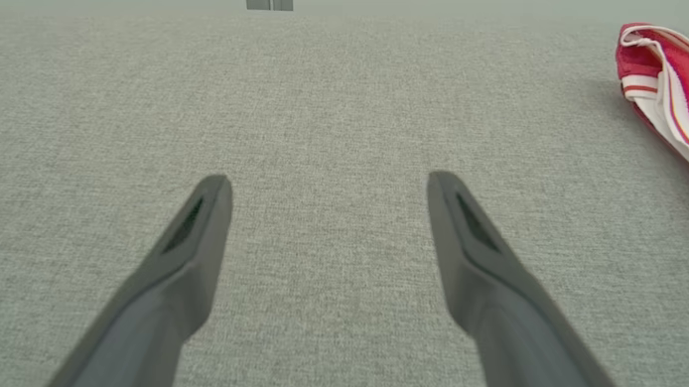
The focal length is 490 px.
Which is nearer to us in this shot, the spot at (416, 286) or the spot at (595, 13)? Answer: spot at (416, 286)
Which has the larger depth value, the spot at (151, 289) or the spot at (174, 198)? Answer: spot at (174, 198)
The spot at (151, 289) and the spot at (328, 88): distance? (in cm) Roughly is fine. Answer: 26
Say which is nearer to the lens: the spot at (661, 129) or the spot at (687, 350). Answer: spot at (687, 350)
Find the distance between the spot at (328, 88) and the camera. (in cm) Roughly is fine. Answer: 32
